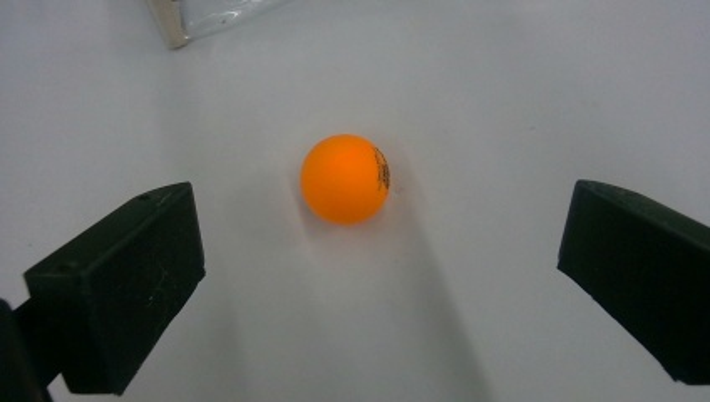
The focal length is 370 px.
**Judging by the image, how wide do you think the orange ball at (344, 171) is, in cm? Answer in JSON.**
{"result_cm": 3.7}

